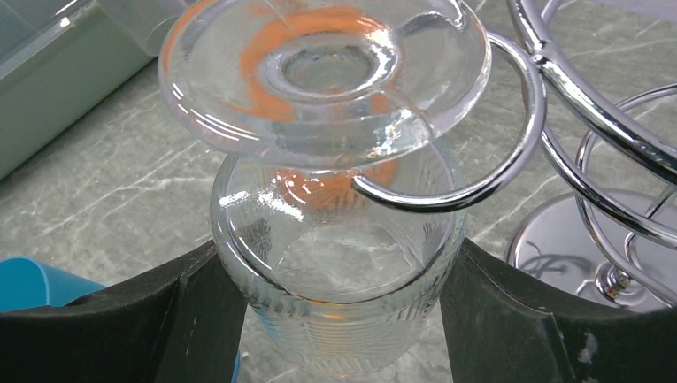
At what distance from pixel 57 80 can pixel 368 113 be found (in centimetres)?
58.8

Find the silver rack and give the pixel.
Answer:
[597, 149]

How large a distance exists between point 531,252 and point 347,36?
0.244 metres

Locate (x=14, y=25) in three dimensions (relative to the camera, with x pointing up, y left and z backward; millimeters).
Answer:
(194, 376, -461)

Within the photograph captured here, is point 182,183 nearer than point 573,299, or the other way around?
point 573,299

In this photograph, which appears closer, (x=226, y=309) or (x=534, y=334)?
(x=534, y=334)

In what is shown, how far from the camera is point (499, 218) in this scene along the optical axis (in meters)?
0.305

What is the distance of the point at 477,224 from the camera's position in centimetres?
30.9

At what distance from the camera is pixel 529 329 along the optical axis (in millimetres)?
64

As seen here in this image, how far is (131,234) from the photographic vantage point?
430mm

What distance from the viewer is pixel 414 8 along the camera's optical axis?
0.081m

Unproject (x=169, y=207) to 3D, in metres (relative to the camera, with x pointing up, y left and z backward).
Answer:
(-0.017, 0.185, -0.431)

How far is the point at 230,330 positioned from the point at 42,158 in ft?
1.915

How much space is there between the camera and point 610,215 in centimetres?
11.5

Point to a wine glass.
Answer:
(332, 309)

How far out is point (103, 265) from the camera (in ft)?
1.381

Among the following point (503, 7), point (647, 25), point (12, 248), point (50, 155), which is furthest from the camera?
point (50, 155)

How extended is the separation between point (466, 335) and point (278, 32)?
0.296 ft

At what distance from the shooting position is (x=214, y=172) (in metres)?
0.435
